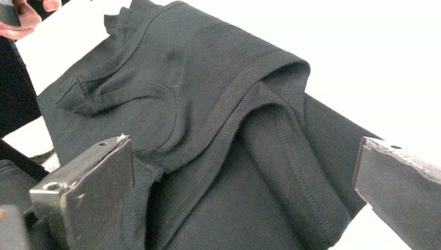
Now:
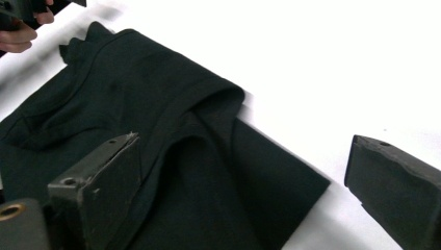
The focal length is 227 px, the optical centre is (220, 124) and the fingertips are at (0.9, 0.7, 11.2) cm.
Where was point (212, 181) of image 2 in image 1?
[286, 149]
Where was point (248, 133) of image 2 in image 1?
[318, 106]
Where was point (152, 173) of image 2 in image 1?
[215, 141]
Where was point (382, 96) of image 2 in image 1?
out of view
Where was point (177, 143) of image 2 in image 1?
[255, 109]
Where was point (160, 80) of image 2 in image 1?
[225, 50]
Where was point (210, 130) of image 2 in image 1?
[284, 100]
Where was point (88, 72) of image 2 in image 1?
[140, 41]
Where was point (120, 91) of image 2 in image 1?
[179, 59]
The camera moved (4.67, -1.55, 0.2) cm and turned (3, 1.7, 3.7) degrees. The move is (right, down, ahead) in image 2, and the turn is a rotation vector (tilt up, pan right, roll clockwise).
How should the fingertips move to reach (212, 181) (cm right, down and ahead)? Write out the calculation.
In image 1: (286, 149)
Lens distortion: small
With the camera's turn undone = (286, 149) rotated by (-3, -1.7, -3.7) degrees = (281, 157)
Parallax in x = 281 - 212 = 69 px
Pixels from centre = 281 - 220 = 61 px
Depth = (focal length · move right - pixels from centre · move ahead) / parallax = (227 · 4.67 - 61 · 0.2) / 69 = (1060.09 - 12.2) / 69 = 1047.89 / 69 = 15.2 cm
Right of the camera = (x - centre x) · depth / focal length = (212 - 220) · 15.2 / 227 = -0.5 cm
Down from the camera = (y - centre y) · depth / focal length = (181 - 124) · 15.2 / 227 = 3.8 cm
From the fingertips = (right, down, depth) - fingertips = (-0.5, 3.8, 15.2) - (0.9, 0.7, 11.2) = (-1.4, 3.1, 4.0) cm
Between the fingers? no
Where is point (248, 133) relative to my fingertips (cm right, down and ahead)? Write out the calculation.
In image 1: (318, 106)
Lens distortion: small
With the camera's turn undone = (318, 106) rotated by (-3, -1.7, -3.7) degrees = (309, 112)
Parallax in x = 309 - 248 = 61 px
Pixels from centre = 309 - 220 = 89 px
Depth = (focal length · move right - pixels from centre · move ahead) / parallax = (227 · 4.67 - 89 · 0.2) / 61 = (1060.09 - 17.8) / 61 = 1042.29 / 61 = 17.1 cm
Right of the camera = (x - centre x) · depth / focal length = (248 - 220) · 17.1 / 227 = 2.1 cm
Down from the camera = (y - centre y) · depth / focal length = (133 - 124) · 17.1 / 227 = 0.7 cm
From the fingertips = (right, down, depth) - fingertips = (2.1, 0.7, 17.1) - (0.9, 0.7, 11.2) = (1.2, 0.0, 5.9) cm
Between the fingers? no
